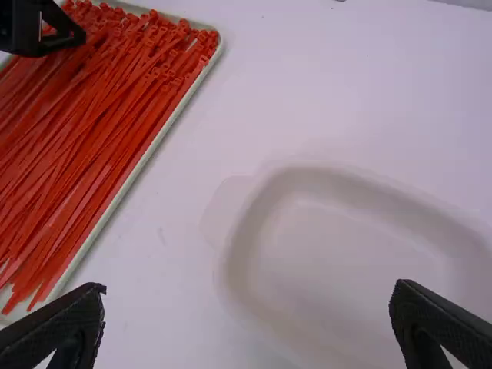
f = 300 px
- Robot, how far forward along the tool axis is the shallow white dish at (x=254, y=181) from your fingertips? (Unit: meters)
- 0.152 m along the approach axis.
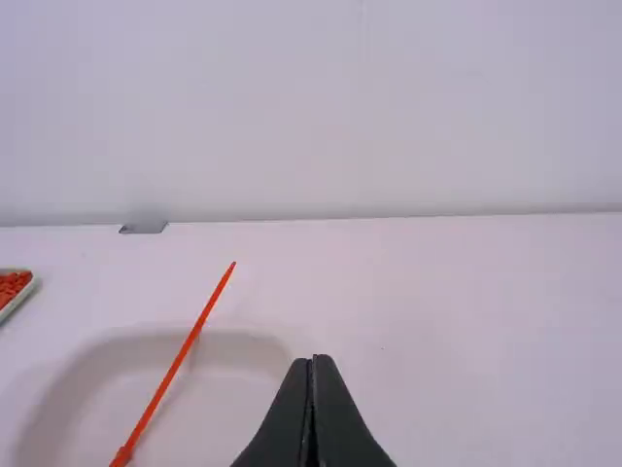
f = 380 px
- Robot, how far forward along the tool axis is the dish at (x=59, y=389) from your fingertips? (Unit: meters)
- 0.134 m along the approach axis.
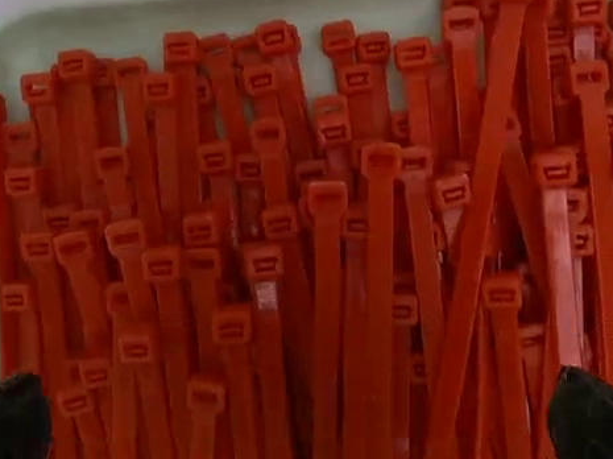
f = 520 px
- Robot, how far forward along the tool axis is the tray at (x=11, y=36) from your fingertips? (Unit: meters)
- 0.081 m along the approach axis.
